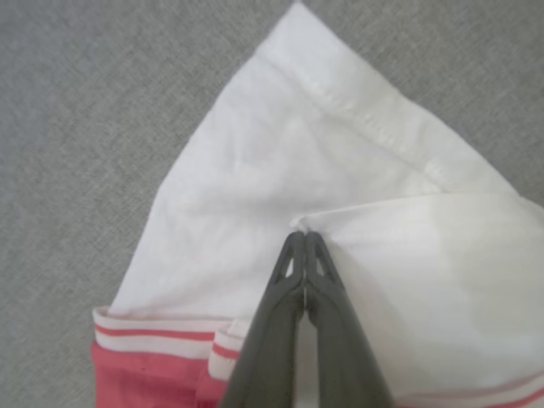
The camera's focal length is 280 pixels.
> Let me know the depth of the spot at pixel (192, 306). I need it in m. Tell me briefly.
Roughly 0.11 meters from the viewpoint.
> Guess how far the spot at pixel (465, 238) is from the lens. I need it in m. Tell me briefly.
I'd say 0.09 meters.
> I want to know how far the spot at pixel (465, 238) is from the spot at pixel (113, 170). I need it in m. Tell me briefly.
They're about 0.13 meters apart.
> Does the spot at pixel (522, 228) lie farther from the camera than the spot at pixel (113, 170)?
No.
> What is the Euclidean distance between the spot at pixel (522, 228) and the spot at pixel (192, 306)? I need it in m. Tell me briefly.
Close to 0.12 meters.
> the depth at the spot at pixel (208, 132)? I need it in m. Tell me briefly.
Depth: 0.10 meters.
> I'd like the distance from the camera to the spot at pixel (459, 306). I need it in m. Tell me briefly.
Roughly 0.09 meters.
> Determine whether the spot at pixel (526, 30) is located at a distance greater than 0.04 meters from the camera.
Yes.
